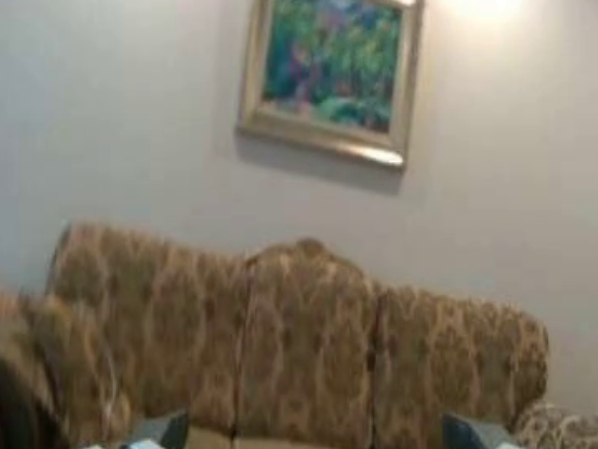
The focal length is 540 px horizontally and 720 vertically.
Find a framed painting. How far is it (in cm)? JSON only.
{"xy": [333, 50], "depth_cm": 240.1}
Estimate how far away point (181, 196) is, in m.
2.295
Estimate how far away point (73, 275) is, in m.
1.930
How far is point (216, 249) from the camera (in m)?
2.306
